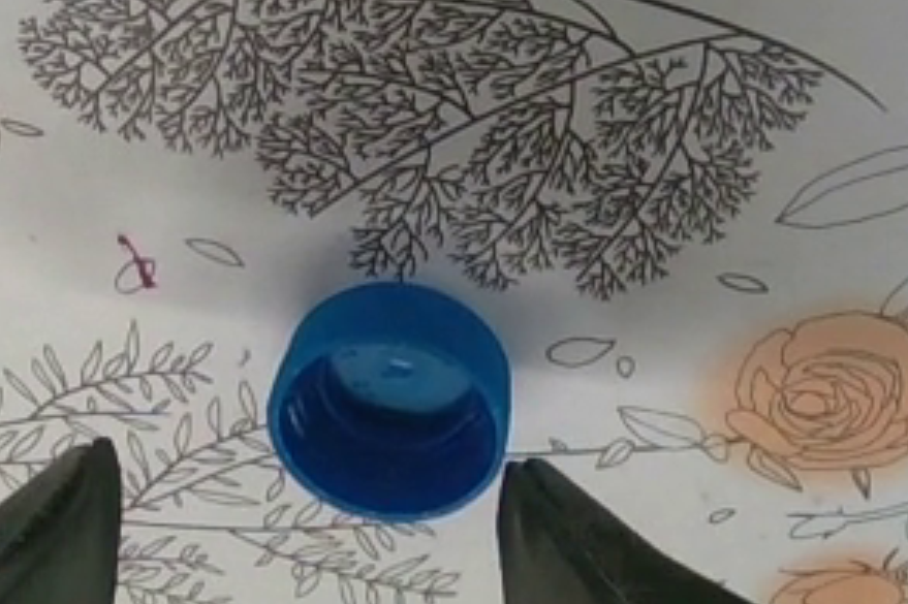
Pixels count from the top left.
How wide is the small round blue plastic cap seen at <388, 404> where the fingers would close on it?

It measures about 0.031 meters.

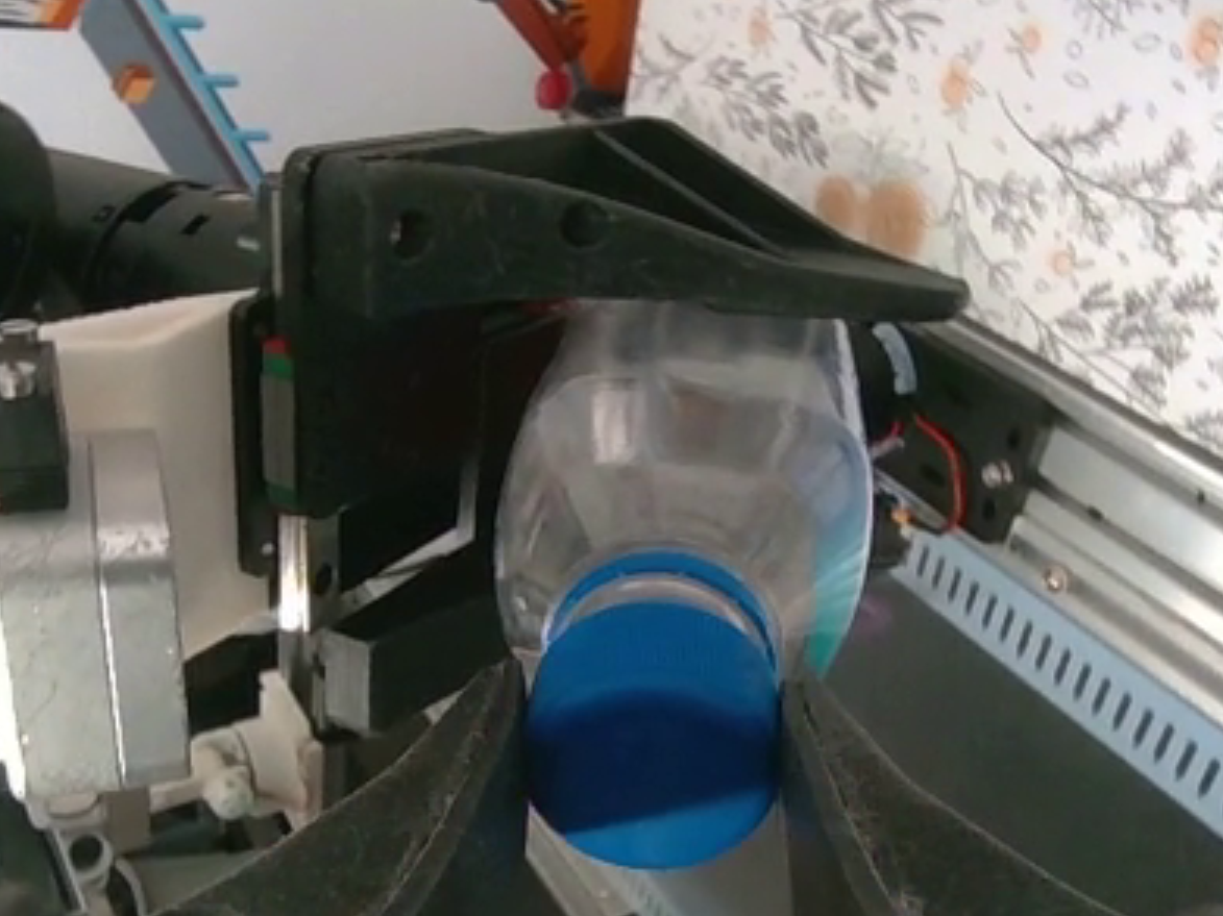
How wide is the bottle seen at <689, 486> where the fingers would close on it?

It measures about 0.051 meters.

